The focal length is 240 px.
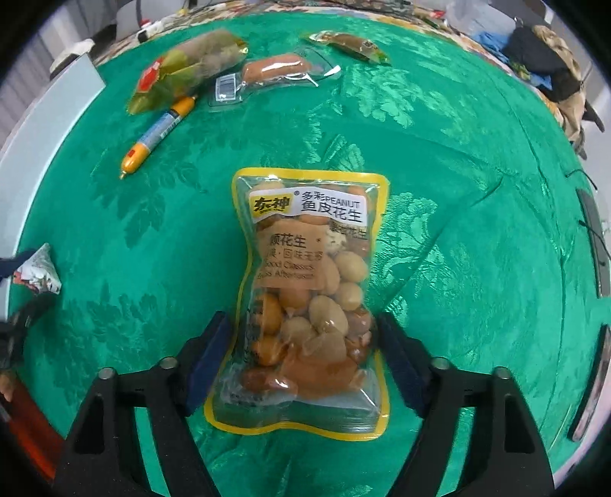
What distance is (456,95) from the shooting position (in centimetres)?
18.2

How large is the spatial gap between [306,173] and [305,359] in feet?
0.331

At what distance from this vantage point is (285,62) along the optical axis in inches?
6.31

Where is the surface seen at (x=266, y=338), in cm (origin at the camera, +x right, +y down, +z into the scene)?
(-1.6, 3.7, 9.9)

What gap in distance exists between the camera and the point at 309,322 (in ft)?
0.327

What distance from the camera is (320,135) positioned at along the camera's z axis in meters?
0.158

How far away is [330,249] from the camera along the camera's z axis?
0.109 metres

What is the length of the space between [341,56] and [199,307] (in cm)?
28.8

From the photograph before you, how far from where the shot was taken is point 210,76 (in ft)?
0.503

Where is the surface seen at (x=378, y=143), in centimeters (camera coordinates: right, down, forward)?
(5.6, -8.1, 15.5)

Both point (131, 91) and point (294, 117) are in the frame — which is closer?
point (294, 117)

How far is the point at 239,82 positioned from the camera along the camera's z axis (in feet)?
0.542

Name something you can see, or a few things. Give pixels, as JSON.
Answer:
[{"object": "small green wrapped snack", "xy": [349, 44]}, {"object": "clear-wrapped sausage", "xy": [273, 72]}]

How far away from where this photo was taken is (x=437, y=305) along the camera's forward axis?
4.73 inches

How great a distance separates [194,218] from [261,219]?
56mm

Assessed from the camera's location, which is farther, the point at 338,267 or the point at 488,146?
the point at 488,146

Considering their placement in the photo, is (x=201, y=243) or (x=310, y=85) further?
(x=310, y=85)

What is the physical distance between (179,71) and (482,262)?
0.874 ft
